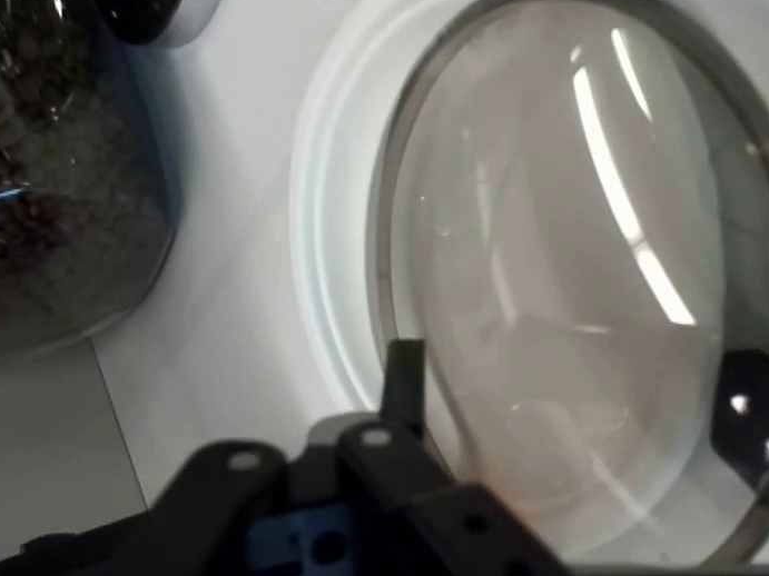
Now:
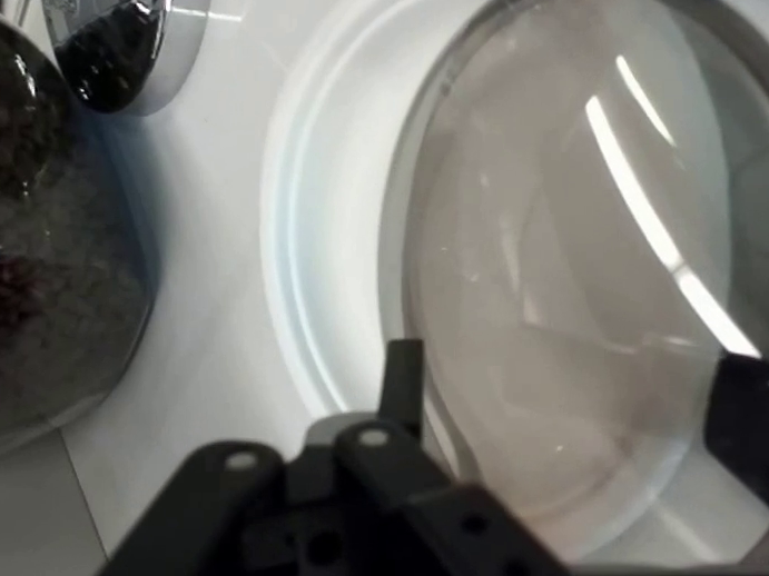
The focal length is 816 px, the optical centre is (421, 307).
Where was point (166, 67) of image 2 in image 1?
[192, 3]
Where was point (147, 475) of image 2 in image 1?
[167, 390]
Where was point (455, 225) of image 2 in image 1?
[453, 216]
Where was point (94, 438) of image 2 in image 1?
[119, 348]
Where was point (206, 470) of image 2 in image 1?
on the gripper
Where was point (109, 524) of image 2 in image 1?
[133, 430]
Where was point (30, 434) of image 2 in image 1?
[60, 343]
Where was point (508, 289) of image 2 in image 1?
[497, 285]
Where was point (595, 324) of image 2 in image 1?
[573, 332]
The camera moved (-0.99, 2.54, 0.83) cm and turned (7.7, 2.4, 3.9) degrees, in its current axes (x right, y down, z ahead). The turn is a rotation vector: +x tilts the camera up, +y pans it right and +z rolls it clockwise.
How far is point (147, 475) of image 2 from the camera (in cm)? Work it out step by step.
In image 1: (167, 390)
Lens distortion: small
Corrected for the turn = (167, 390) rotated by (-7.7, -2.4, -3.9) degrees = (132, 524)
Shift in y = 524 - 475 = 49 px
Pixels from centre = 524 - 307 = 217 px
Depth = (focal length * move down - pixels from centre * move ahead) / shift = (816 * 2.54 - 217 * 0.83) / 49 = (2072.64 - 180.11) / 49 = 1892.53 / 49 = 38.6 cm
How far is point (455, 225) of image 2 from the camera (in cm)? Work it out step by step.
In image 1: (453, 216)
Lens distortion: small
Corrected for the turn = (453, 216) rotated by (-7.7, -2.4, -3.9) degrees = (416, 325)
Shift in y = 325 - 225 = 100 px
Pixels from centre = 325 - 307 = 18 px
Depth = (focal length * move down - pixels from centre * move ahead) / shift = (816 * 2.54 - 18 * 0.83) / 100 = (2072.64 - 14.94) / 100 = 2057.7 / 100 = 20.6 cm
